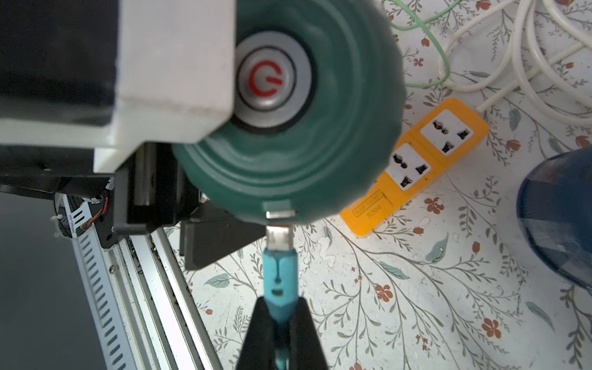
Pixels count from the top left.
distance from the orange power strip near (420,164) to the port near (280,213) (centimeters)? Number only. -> 22.9
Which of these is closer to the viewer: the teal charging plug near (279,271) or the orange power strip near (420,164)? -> teal charging plug
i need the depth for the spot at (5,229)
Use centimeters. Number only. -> 44.7
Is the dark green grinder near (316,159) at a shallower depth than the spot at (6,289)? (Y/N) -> Y
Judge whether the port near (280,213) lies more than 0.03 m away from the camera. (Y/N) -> Y
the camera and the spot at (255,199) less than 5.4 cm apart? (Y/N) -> N
